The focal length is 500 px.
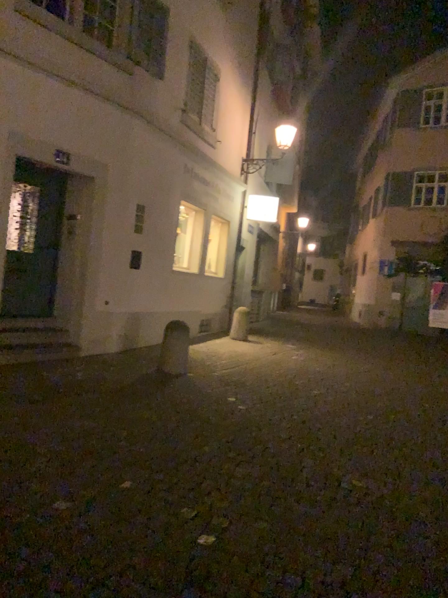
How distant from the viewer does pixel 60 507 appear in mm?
2854

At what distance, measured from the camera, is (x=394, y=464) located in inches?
170

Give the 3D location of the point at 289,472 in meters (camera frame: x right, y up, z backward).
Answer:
(0.51, -1.39, -3.88)

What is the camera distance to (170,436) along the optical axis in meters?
4.22

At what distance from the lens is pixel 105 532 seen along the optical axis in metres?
2.68

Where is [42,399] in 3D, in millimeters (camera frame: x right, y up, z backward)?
(-1689, -996, -4660)

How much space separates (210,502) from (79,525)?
853 mm

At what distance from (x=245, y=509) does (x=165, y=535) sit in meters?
0.62

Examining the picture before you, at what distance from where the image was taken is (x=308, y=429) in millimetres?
4938

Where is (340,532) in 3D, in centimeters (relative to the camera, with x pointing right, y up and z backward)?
(72, -147, -305)

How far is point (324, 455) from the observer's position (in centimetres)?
433

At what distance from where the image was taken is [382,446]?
474 centimetres

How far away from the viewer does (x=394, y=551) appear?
2.92 m

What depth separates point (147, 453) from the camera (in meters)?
3.81
